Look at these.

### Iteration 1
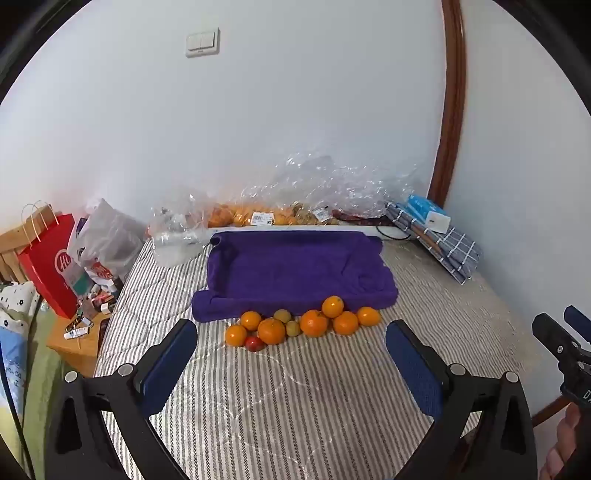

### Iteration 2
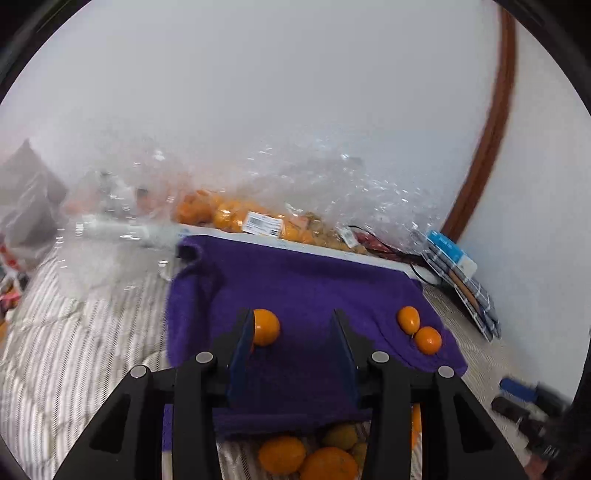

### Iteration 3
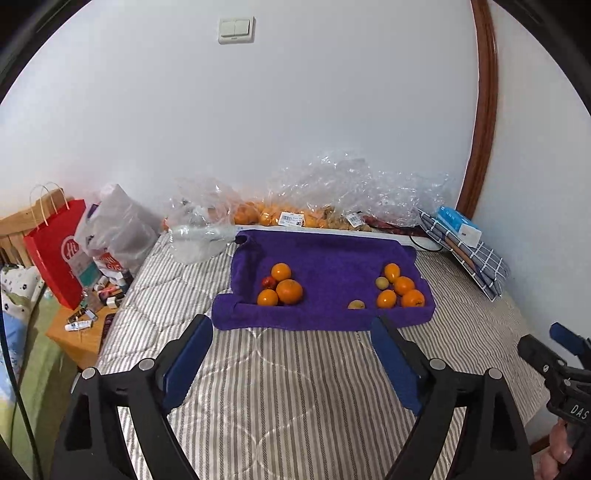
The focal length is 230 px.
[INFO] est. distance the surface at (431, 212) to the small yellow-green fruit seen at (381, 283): 41 cm.
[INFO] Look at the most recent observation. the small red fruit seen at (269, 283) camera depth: 37 cm.
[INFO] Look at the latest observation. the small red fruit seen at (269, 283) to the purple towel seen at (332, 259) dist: 16 cm.
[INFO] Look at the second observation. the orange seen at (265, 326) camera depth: 19 cm.
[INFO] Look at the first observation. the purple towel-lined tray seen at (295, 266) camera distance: 47 cm.
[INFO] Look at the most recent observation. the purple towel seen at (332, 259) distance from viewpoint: 46 cm.
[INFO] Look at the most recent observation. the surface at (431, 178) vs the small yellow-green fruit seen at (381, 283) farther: The surface at (431, 178).
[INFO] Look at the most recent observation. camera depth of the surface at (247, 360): 28 cm.
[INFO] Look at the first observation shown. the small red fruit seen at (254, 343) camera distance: 31 cm.
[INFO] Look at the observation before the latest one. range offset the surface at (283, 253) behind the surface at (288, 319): 5 cm.
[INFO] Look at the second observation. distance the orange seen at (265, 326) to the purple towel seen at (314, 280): 13 cm.
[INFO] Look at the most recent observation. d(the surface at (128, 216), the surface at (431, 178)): 88 cm.
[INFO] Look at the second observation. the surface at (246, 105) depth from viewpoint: 33 cm.
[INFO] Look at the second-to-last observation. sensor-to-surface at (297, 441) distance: 12 cm.
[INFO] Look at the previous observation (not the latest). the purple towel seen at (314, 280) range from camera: 31 cm.
